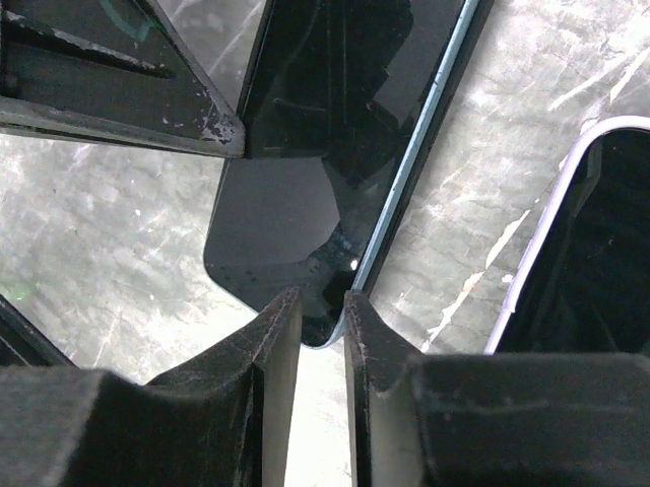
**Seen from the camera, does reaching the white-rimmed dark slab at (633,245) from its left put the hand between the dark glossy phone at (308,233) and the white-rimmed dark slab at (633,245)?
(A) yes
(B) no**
A

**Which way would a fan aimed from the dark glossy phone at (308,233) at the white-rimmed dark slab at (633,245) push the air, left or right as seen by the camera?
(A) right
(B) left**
A

